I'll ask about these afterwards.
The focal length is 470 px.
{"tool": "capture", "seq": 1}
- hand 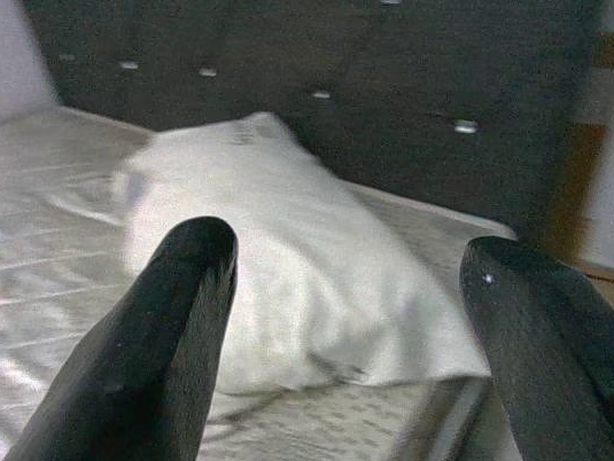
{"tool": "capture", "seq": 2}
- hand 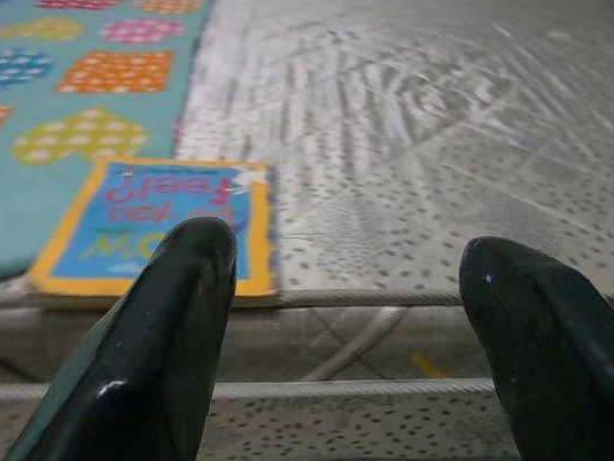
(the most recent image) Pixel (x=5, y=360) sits 33.7 cm from the camera.
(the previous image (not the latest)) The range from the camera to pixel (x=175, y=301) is 6.9 cm.
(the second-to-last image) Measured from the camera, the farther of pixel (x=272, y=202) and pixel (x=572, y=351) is pixel (x=272, y=202).
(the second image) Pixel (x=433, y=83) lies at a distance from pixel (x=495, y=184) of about 25.5 cm.
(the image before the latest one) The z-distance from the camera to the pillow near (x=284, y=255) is 49.6 cm.
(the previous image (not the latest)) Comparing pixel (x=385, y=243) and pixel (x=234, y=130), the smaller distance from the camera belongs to pixel (x=385, y=243).
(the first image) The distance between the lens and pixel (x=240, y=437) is 49.4 cm.
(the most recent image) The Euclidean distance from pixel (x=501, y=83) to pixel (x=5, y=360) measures 67.4 cm.
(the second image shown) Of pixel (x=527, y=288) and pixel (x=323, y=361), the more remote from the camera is pixel (x=323, y=361).
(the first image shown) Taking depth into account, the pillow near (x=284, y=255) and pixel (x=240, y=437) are 19.5 cm apart.
